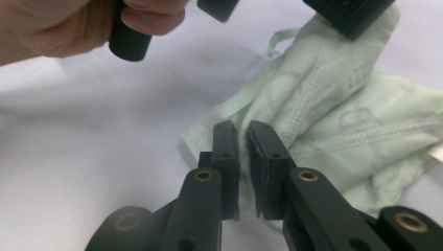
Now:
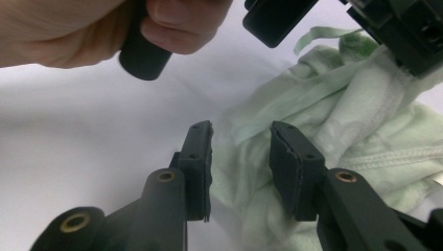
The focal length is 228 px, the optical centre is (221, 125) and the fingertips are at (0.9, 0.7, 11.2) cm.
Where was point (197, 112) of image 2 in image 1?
[188, 99]
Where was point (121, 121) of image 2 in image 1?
[118, 112]
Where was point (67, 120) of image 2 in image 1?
[69, 114]
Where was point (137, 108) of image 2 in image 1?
[131, 99]
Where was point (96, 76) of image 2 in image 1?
[92, 73]
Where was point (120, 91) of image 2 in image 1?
[115, 85]
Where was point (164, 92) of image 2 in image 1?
[154, 82]
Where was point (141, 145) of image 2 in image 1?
[139, 134]
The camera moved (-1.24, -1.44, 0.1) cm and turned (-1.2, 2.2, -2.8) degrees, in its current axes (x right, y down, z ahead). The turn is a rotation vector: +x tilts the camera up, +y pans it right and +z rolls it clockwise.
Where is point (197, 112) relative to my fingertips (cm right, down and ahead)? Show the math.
Same point in image 1: (188, 99)
Lens distortion: small
With the camera's turn undone = (188, 99) rotated by (1.2, -2.2, 2.8) degrees = (180, 92)
Shift in y = 92 - 112 = -20 px
Pixels from centre = 92 - 125 = -33 px
Depth = (focal length × move down - pixels from centre × move ahead) / shift = (228 × (-1.44) - (-33) × 0.1) / (-20) = (-328.32 - (-3.3)) / (-20) = -325.02 / (-20) = 16.3 cm
Right of the camera = (x - centre x) × depth / focal length = (197 - 221) × 16.3 / 228 = -1.7 cm
Down from the camera = (y - centre y) × depth / focal length = (112 - 125) × 16.3 / 228 = -0.9 cm
From the fingertips = (right, down, depth) - fingertips = (-1.7, -0.9, 16.3) - (0.9, 0.7, 11.2) = (-2.6, -1.6, 5.1) cm
Would closing now pinch that exact spot? no
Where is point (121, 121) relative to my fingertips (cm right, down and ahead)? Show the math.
Same point in image 1: (118, 112)
Lens distortion: small
With the camera's turn undone = (118, 112) rotated by (1.2, -2.2, 2.8) degrees = (108, 102)
Shift in y = 102 - 121 = -19 px
Pixels from centre = 102 - 125 = -23 px
Depth = (focal length × move down - pixels from centre × move ahead) / shift = (228 × (-1.44) - (-23) × 0.1) / (-19) = (-328.32 - (-2.3)) / (-19) = -326.02 / (-19) = 17.2 cm
Right of the camera = (x - centre x) × depth / focal length = (121 - 221) × 17.2 / 228 = -7.5 cm
Down from the camera = (y - centre y) × depth / focal length = (121 - 125) × 17.2 / 228 = -0.3 cm
From the fingertips = (right, down, depth) - fingertips = (-7.5, -0.3, 17.2) - (0.9, 0.7, 11.2) = (-8.4, -1.0, 6.0) cm
Would closing now pinch that exact spot? no
